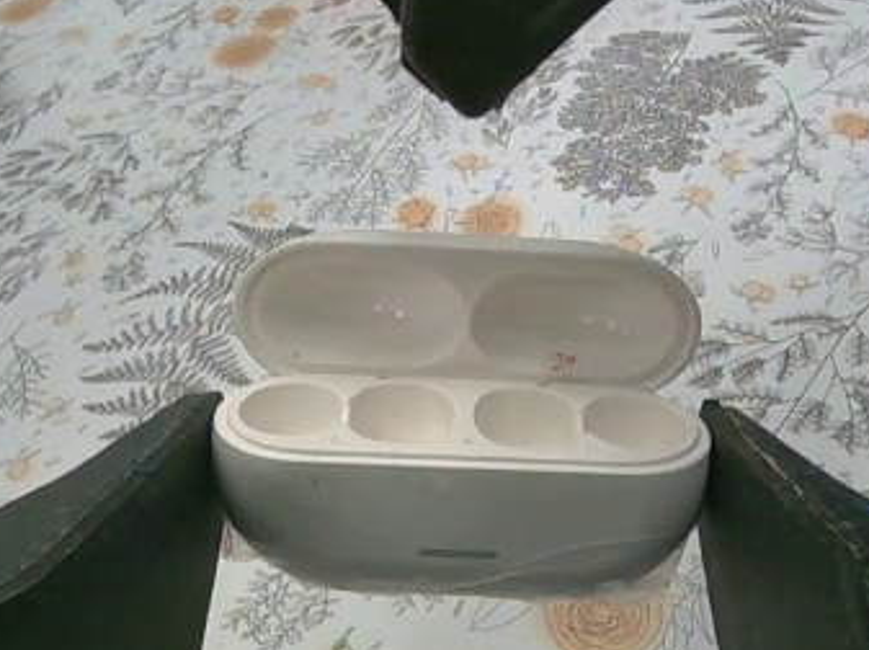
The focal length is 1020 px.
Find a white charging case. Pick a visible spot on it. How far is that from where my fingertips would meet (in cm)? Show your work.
Where the fingertips would meet: pixel (465, 426), depth ≈ 14.9 cm
White charging case: pixel (452, 434), depth ≈ 13.0 cm
Forward = object depth - fingertip depth = 13.0 - 14.9 = -1.9 cm
Right of the fingertips ≈ -0.2 cm
Down from the fingertips ≈ -0.1 cm
Straight-line distance = √(forward² + right² + down²) = √((-1.9)² + (-0.2)² + (-0.1)²) = 1.9 cm
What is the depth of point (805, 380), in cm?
39.3
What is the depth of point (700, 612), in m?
0.33
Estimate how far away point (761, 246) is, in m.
0.45
